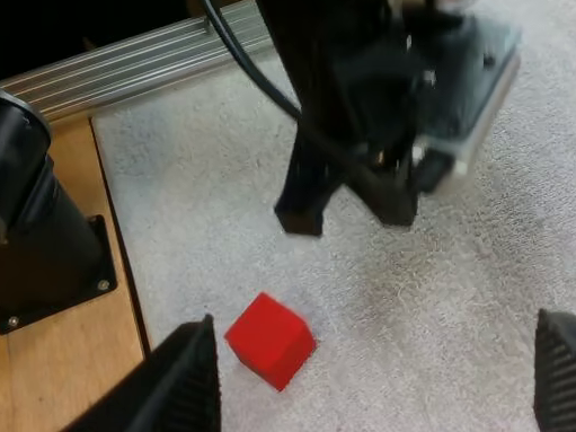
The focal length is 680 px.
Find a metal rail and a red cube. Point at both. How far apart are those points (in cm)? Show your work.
Metal rail: at (108, 76), depth ≈ 66.9 cm
Red cube: at (271, 341), depth ≈ 43.3 cm
Offset in the image plane ≈ 26.9 cm
Depth offset = 66.9 − 43.3 = 23.6 cm
Straight-line distance = √(offset in the image plane² + depth offset²) = √(26.9² + 23.6²) = 35.8 cm
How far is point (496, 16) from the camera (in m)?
0.68
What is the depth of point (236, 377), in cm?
46.2
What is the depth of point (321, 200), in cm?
31.1
